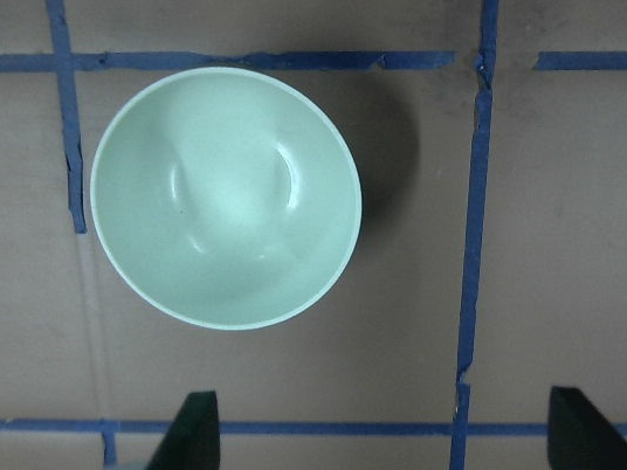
Is the green bowl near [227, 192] on the gripper's right or left side?
(A) right
(B) left

(B)

